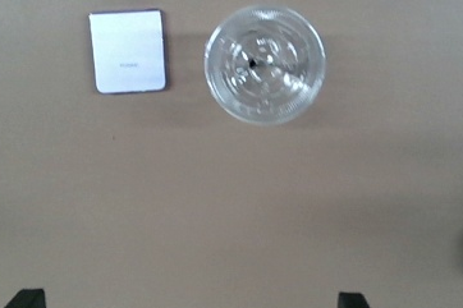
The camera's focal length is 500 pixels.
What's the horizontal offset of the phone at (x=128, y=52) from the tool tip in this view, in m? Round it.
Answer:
Something like 0.09 m left.
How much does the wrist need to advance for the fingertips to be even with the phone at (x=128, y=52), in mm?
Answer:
386 mm forward.
